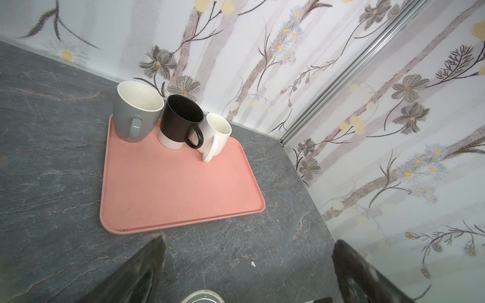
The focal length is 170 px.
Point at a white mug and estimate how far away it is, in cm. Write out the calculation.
Position in the image: (213, 134)
Edge pixels: (201, 153), (222, 117)
Apparent span = sqrt((222 - 201)^2 + (153 - 117)^2) = 42 px
Real span ≈ 11.8 cm
Depth = focal length * real span / apparent span = 170 * 11.8 / 42 = 47.8 cm
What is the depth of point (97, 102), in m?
0.385
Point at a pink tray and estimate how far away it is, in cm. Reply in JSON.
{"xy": [164, 190], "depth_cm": 35.2}
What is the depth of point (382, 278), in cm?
6.7
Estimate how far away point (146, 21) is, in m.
0.433
